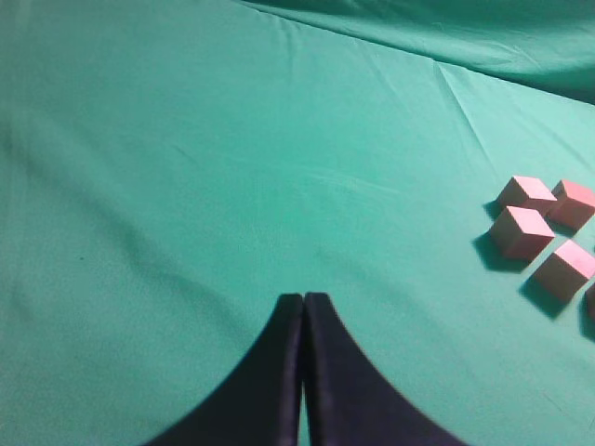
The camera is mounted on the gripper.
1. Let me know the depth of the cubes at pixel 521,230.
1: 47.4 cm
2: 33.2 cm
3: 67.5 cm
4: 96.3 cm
2
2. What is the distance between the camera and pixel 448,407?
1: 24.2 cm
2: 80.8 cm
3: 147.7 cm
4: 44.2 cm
1
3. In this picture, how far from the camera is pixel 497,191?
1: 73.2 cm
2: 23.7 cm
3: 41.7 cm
3
